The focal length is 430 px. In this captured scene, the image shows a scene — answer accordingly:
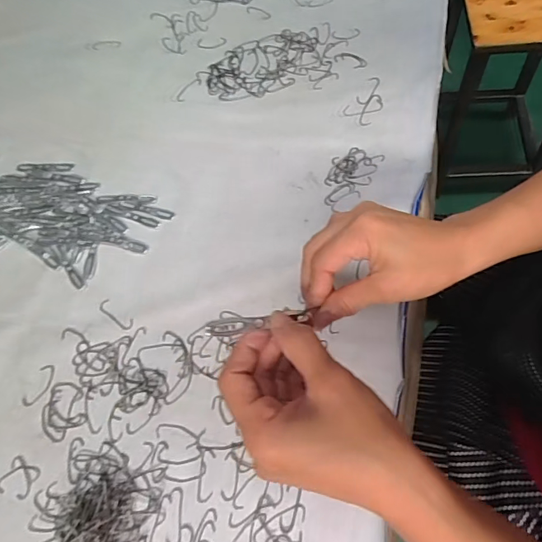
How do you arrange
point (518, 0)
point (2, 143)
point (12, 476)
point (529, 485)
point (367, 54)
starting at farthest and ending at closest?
point (518, 0), point (2, 143), point (367, 54), point (12, 476), point (529, 485)

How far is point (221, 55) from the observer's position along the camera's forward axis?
0.575m

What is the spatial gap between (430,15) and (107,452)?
2.037ft

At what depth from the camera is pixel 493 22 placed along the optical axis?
690 millimetres

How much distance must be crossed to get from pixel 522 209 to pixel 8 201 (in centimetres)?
55.1

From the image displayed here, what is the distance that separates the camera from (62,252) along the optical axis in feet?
1.730

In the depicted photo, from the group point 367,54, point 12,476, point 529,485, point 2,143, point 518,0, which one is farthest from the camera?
point 518,0

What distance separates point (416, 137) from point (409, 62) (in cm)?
11.9

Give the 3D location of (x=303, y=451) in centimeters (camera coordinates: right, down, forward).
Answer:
(1.9, 8.4, 22.0)

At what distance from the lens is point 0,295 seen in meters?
0.530

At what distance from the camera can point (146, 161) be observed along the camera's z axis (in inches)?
21.38

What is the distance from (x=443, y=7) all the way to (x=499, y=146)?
811mm

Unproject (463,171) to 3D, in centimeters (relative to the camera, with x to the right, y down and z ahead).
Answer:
(55.5, -28.8, 113.0)

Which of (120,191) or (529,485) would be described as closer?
(529,485)

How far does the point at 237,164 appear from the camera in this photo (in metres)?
0.509

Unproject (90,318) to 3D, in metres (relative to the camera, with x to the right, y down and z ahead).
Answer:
(-0.178, 0.042, 0.499)

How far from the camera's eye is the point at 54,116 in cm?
59.1

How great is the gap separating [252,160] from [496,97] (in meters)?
1.082

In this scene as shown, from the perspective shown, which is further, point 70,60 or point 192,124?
point 70,60

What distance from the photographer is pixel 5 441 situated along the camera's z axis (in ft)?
1.584

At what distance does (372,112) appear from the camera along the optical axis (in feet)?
1.629

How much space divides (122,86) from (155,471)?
45.2 centimetres

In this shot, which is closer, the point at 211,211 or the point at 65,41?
the point at 211,211
